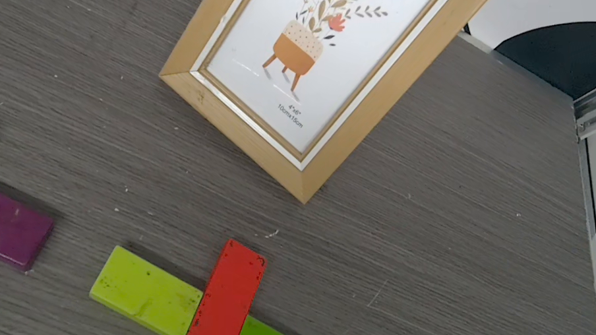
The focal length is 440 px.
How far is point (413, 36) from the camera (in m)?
0.276
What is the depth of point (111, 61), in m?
0.332
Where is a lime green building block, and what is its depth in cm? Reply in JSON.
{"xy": [135, 288], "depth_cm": 25.8}
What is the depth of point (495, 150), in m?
0.456
